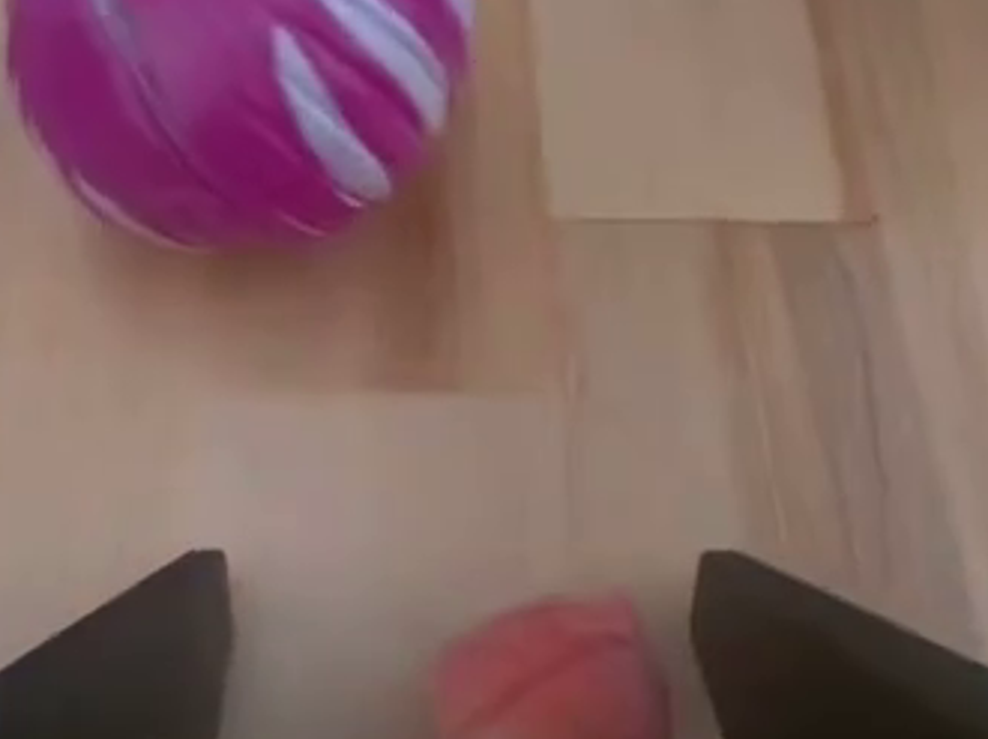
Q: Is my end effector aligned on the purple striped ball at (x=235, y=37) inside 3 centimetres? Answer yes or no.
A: no
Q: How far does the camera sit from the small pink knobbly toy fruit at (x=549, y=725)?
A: 10 centimetres.
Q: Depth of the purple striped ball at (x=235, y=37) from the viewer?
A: Looks like 9 centimetres.
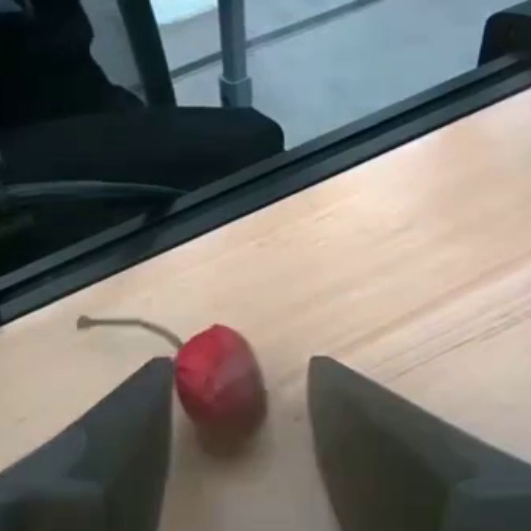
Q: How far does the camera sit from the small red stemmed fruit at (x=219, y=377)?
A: 10 centimetres.
